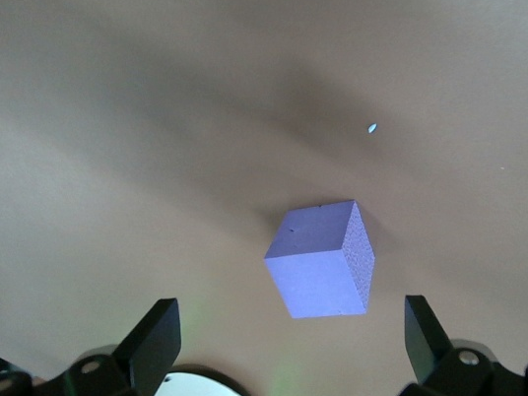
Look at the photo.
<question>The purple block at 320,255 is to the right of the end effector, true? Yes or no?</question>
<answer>yes</answer>
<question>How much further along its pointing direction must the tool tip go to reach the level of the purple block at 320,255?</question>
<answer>about 86 mm</answer>
